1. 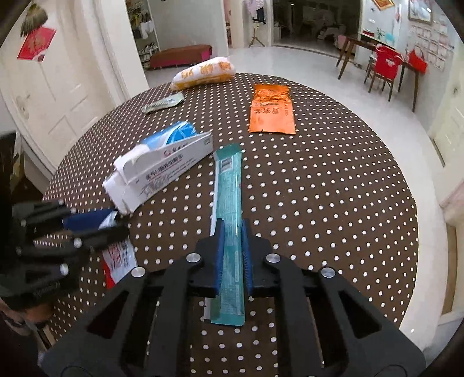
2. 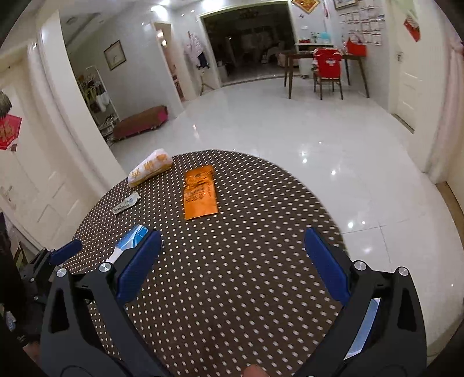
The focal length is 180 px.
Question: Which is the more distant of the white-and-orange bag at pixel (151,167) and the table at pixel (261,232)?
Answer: the white-and-orange bag

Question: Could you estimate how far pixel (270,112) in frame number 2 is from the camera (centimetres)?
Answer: approx. 228.9 centimeters

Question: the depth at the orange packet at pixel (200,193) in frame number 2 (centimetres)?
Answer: approx. 30.1 centimeters

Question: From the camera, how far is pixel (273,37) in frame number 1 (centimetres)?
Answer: approx. 336.4 centimeters

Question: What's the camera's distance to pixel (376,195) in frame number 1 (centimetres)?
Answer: approx. 14.2 centimeters

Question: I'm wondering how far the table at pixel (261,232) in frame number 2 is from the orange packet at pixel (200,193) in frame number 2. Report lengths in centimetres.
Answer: approx. 12.4 centimeters

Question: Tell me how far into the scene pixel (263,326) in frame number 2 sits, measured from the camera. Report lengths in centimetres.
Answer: approx. 14.1 centimeters

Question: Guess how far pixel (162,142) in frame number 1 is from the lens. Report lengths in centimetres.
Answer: approx. 17.4 centimeters

